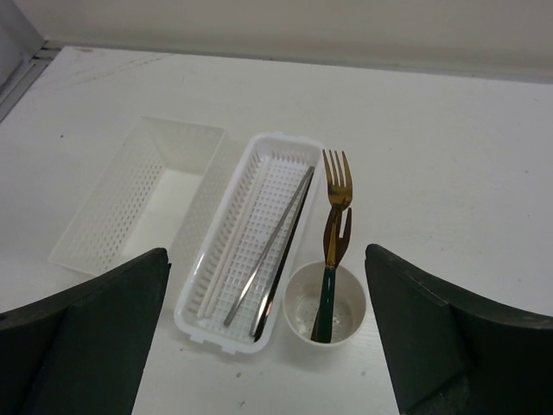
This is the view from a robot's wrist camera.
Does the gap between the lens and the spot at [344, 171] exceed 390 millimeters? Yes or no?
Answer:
No.
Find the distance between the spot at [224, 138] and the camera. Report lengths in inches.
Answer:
15.3 inches.
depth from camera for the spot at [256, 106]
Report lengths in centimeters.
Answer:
54.0 centimeters.
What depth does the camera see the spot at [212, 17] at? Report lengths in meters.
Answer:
0.579 meters.
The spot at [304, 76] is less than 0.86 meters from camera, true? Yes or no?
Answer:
Yes.
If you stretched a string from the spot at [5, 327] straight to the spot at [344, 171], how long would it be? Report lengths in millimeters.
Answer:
267 millimeters.
